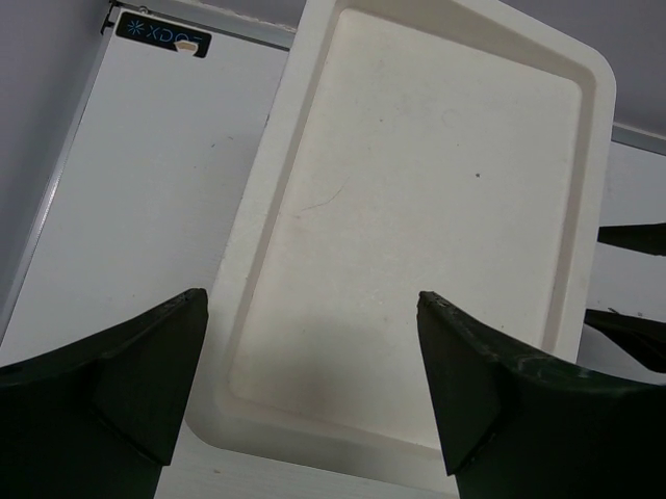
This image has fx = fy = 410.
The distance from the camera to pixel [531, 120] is 25 cm.
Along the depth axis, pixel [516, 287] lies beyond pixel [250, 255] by 5 cm.
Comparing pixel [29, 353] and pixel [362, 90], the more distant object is pixel [29, 353].
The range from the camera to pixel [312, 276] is 22 cm.
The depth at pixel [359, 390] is 22 cm.
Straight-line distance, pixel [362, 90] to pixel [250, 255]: 13 cm.
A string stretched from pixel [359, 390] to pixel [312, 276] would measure 7 cm.
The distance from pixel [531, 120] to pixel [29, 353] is 51 cm.
